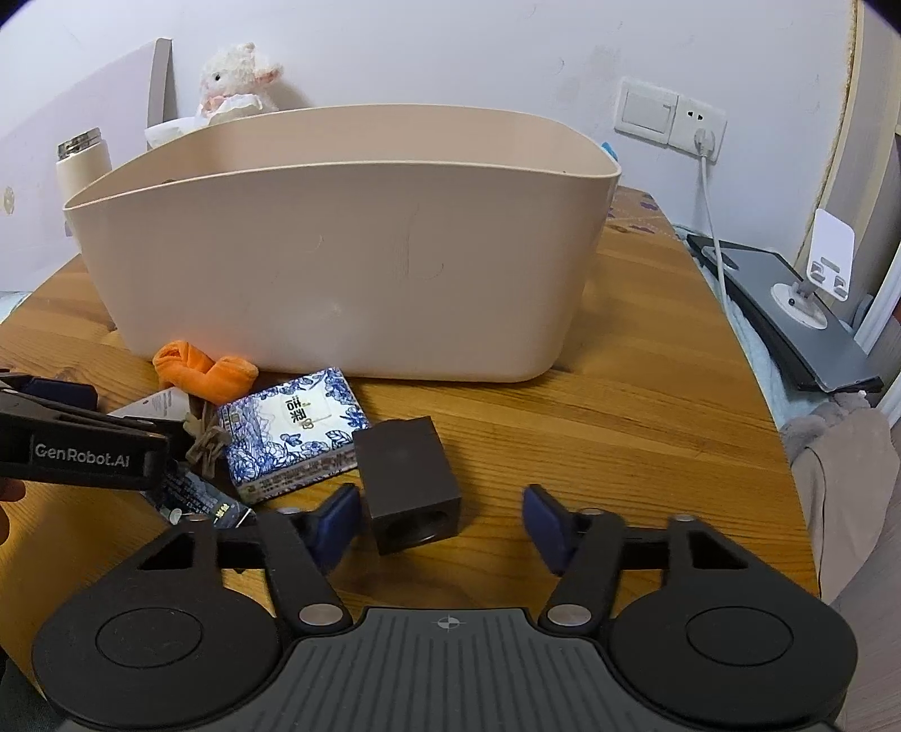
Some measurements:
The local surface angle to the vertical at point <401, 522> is 2 degrees.
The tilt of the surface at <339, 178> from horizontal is 86 degrees.
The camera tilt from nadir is 48 degrees.
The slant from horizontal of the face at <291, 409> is 2 degrees.
